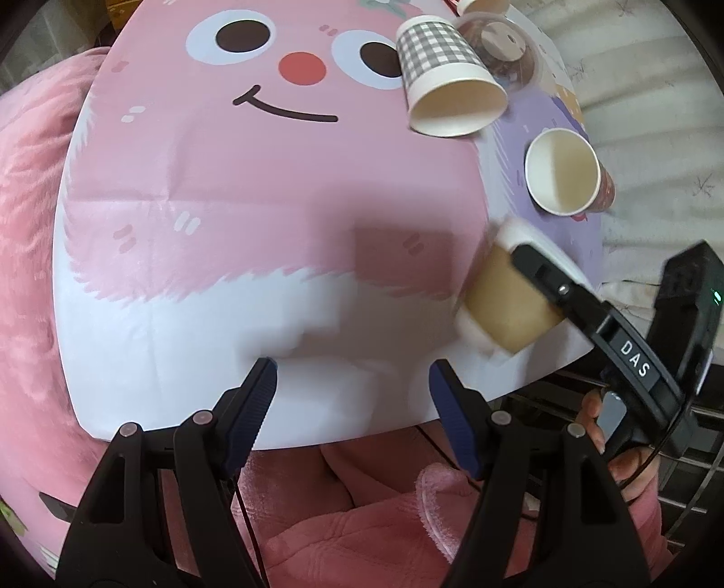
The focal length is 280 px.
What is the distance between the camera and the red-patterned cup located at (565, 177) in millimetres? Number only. 214
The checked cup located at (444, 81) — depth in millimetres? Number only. 123
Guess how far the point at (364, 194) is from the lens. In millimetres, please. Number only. 174
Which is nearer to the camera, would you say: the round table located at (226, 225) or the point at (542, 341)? round table located at (226, 225)
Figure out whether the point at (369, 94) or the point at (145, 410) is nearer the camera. point at (145, 410)
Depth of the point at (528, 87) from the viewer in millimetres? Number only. 162
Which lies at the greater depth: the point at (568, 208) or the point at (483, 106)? point at (568, 208)
